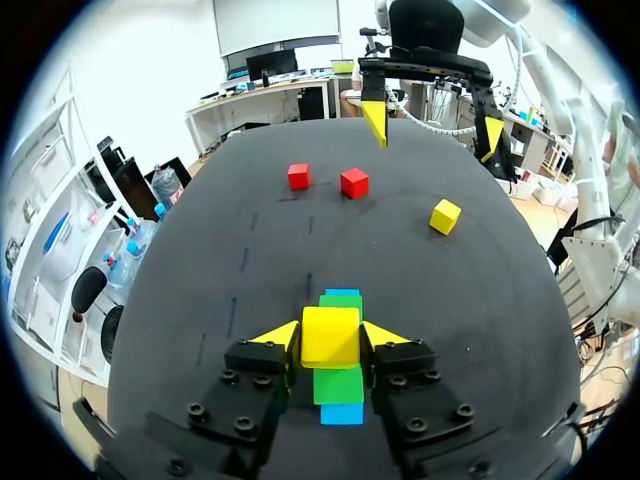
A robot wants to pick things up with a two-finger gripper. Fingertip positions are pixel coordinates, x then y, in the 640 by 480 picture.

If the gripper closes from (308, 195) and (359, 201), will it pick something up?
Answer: No

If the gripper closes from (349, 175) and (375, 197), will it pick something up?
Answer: Yes

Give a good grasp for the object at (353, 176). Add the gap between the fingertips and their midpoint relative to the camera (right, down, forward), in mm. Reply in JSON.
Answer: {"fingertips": [[330, 185], [379, 192]], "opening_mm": 76, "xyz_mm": [38, -85, 311]}

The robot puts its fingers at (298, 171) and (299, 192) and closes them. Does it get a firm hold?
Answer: Yes

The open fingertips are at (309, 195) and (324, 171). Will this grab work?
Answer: No

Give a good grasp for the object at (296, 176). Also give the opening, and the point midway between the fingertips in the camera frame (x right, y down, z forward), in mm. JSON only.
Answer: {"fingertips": [[285, 181], [316, 181]], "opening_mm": 53, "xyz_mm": [-47, -104, 333]}

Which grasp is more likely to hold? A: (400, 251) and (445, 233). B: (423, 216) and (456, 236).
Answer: B

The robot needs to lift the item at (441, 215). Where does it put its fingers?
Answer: [[415, 219], [467, 223]]

